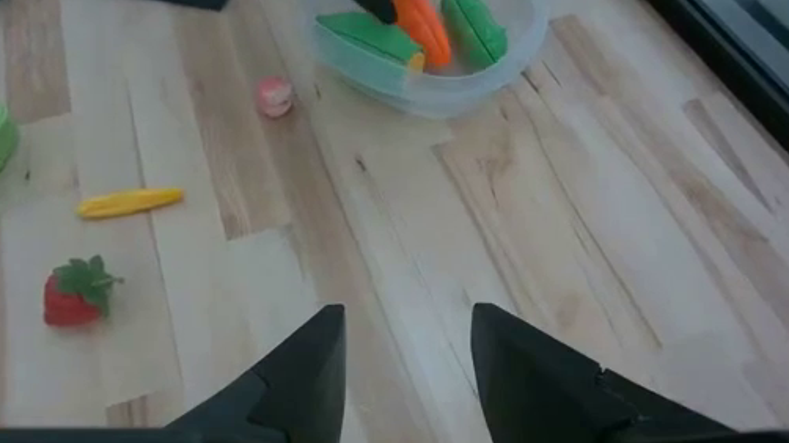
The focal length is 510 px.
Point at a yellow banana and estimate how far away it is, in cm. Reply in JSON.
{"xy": [128, 201], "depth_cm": 33.8}
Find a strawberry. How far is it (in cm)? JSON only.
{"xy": [79, 285], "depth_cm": 28.6}
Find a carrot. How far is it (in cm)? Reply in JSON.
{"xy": [420, 22], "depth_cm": 37.3}
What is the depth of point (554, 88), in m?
0.40
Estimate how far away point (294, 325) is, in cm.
30.7
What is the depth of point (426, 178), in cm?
35.9
